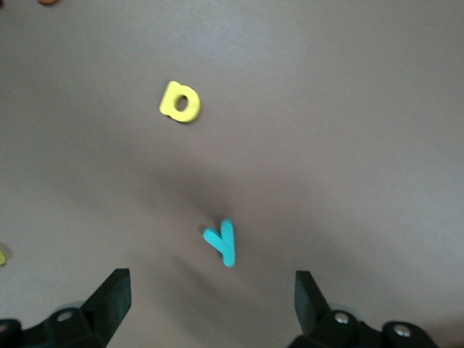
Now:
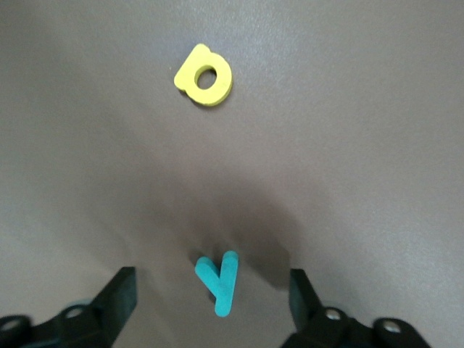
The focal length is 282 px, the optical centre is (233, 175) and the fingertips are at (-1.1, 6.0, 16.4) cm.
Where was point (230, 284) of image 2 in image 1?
[230, 243]
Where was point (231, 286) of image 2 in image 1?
[231, 244]
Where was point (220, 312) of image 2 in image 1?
[228, 264]
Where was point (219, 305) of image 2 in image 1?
[226, 259]
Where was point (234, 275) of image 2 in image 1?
[232, 236]
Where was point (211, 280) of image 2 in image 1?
[216, 242]
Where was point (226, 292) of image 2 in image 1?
[229, 249]
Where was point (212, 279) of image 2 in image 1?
[217, 241]
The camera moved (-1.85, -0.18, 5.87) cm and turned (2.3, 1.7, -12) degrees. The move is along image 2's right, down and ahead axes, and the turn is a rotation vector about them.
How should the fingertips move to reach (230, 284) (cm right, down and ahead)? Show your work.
Match in image 1: (230, 243)
Lens distortion: small
Without the rotation = (230, 243) rotated by (-2.3, -1.7, 12) degrees = (206, 252)
Parallax in y = 252 - 284 = -32 px
Pixels from centre = 252 - 175 = 77 px
Depth = (focal length * move down - pixels from centre * move ahead) / parallax = (282 * (-0.18) - 77 * 5.87) / (-32) = (-50.76 - 451.99) / (-32) = -502.75 / (-32) = 15.7 cm
Right of the camera = (x - centre x) * depth / focal length = (230 - 233) * 15.7 / 282 = -0.2 cm
Down from the camera = (y - centre y) * depth / focal length = (284 - 175) * 15.7 / 282 = 6.1 cm
Offset = (right, down, depth) - fingertips = (-0.2, 6.1, 15.7) - (-1.1, 6.0, 16.4) = (0.9, 0.1, -0.7) cm
Between the fingers? yes
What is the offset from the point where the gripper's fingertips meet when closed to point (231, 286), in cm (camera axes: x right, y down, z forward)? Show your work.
Match in image 1: (231, 244)
Lens distortion: small
Without the rotation = (231, 244) rotated by (-2.3, -1.7, 12) degrees = (207, 253)
Parallax in y = 253 - 286 = -33 px
Pixels from centre = 253 - 175 = 78 px
Depth = (focal length * move down - pixels from centre * move ahead) / parallax = (282 * (-0.18) - 78 * 5.87) / (-33) = (-50.76 - 457.86) / (-33) = -508.62 / (-33) = 15.4 cm
Right of the camera = (x - centre x) * depth / focal length = (231 - 233) * 15.4 / 282 = -0.1 cm
Down from the camera = (y - centre y) * depth / focal length = (286 - 175) * 15.4 / 282 = 6.1 cm
Offset = (right, down, depth) - fingertips = (-0.1, 6.1, 15.4) - (-1.1, 6.0, 16.4) = (1.0, 0.1, -1.0) cm
Between the fingers? yes
